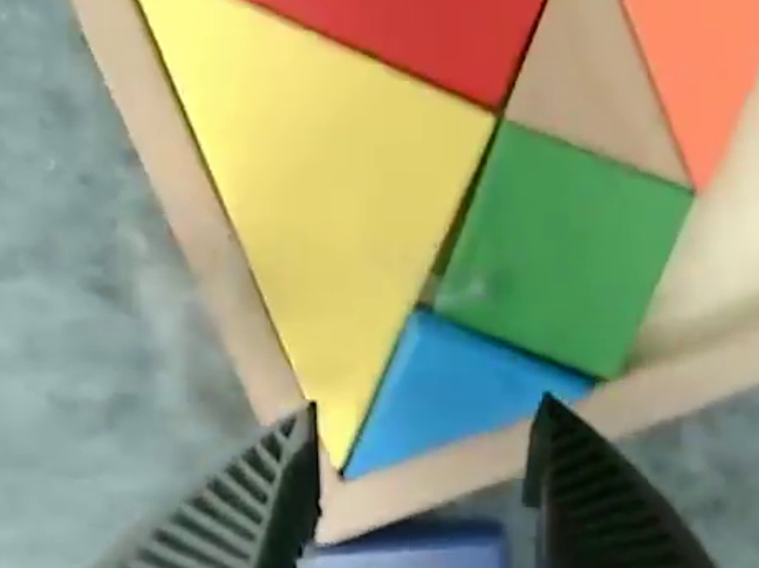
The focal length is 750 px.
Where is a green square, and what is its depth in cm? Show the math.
Location: (562, 249)
Opposite edges: (525, 348), (597, 155)
Size in pixels = sqrt((597 - 525)**2 + (348 - 155)**2) = 206 px
Actual size ~ 3.6 cm
Distance = focal length * actual size / size in pixels = 750 * 3.6 / 206 = 13.1 cm
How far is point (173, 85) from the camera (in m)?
0.131
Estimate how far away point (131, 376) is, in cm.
14.7
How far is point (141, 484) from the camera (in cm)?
15.2
